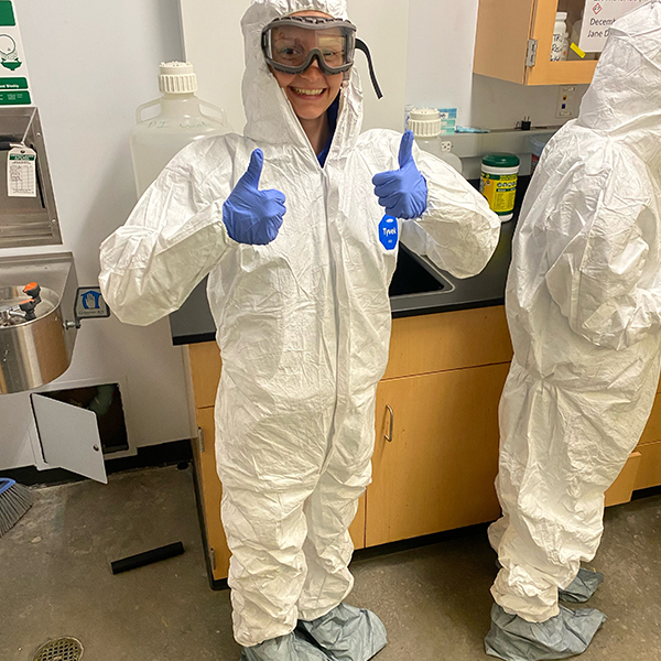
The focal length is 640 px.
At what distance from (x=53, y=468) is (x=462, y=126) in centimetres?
174

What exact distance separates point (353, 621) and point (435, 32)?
65.1 inches

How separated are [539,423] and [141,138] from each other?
1.22m

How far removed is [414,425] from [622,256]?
2.25 feet

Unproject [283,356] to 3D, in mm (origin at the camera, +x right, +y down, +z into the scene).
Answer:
(-86, 48, 1175)

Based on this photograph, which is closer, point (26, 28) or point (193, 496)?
point (26, 28)

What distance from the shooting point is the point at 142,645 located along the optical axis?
1.62 metres

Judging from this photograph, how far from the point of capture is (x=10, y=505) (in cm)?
199

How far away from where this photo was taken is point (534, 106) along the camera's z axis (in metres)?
2.04

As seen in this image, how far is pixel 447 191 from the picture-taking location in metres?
1.17

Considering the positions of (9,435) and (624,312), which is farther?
(9,435)

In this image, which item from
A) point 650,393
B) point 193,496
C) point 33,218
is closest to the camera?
point 650,393

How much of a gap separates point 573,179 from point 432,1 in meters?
0.90

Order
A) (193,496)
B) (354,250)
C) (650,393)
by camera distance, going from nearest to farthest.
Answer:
(354,250), (650,393), (193,496)

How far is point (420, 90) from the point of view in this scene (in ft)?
6.37

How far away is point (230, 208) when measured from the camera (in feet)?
3.24

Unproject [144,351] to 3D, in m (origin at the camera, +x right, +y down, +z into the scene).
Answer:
(-0.58, 0.07, 2.01)

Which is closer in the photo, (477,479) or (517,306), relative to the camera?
(517,306)

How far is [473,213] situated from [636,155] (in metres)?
0.38

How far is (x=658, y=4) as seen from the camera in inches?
48.2

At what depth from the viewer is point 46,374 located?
4.82 feet

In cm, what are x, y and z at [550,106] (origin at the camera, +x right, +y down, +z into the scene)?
(71, -72, 206)

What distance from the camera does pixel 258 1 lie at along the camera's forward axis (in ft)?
3.38
